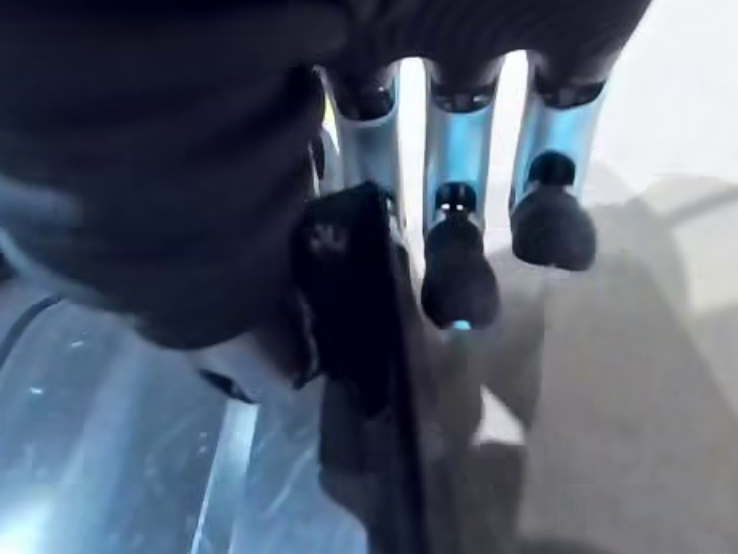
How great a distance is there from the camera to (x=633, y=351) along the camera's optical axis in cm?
15.7

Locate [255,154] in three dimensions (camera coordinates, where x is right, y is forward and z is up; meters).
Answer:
(-0.014, 0.062, 0.015)

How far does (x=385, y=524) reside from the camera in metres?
0.084

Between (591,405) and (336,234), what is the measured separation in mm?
97

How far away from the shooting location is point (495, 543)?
0.130m

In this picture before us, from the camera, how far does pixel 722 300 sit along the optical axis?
159 mm

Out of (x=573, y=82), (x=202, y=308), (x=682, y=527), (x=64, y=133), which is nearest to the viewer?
(x=64, y=133)

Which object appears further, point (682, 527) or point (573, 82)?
point (682, 527)

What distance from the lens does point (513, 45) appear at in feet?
0.275

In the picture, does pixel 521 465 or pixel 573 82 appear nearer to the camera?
pixel 573 82

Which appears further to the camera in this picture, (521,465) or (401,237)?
(521,465)

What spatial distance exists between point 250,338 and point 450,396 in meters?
0.085

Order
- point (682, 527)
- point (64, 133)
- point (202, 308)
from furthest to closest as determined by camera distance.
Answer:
point (682, 527) → point (202, 308) → point (64, 133)

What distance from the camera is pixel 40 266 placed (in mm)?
71

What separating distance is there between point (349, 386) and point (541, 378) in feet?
0.262

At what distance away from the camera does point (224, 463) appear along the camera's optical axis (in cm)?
14.2

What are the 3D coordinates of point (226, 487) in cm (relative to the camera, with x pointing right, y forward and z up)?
(-3.9, 13.9, -5.8)

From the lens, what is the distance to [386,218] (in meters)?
0.116

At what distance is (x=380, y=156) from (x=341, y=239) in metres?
0.024

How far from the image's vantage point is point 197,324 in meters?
0.081

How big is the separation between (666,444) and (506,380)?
47 mm

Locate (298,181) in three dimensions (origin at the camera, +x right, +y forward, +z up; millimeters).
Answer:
(-10, 75, 14)

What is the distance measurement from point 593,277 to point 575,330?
2.2 cm
